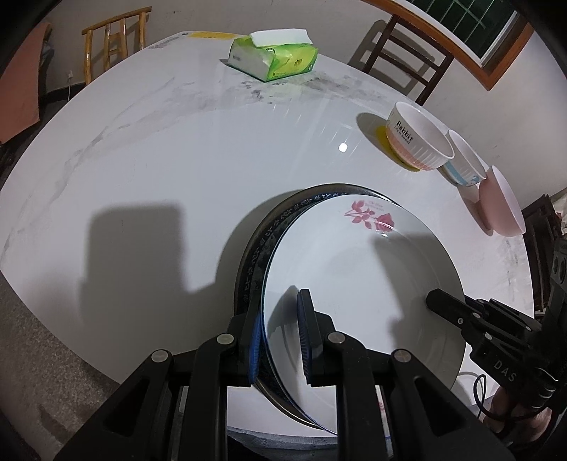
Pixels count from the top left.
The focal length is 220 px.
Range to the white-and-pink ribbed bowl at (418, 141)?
23 centimetres.
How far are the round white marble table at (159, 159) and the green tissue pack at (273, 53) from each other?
25 centimetres.
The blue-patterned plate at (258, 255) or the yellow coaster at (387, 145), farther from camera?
The yellow coaster.
